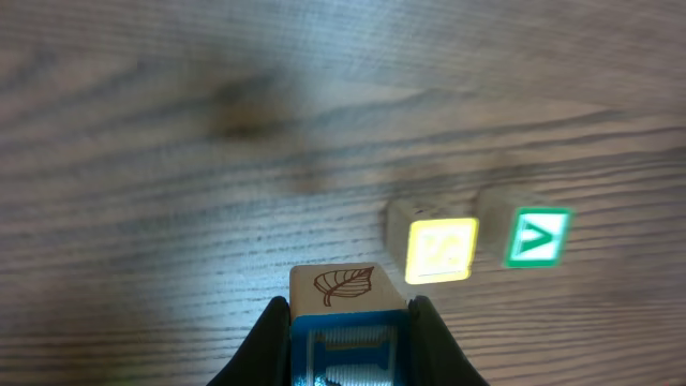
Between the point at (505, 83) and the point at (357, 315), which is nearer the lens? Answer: That would be the point at (357, 315).
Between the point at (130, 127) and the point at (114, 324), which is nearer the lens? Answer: That would be the point at (130, 127).
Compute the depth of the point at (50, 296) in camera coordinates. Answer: Close to 15.1 centimeters.
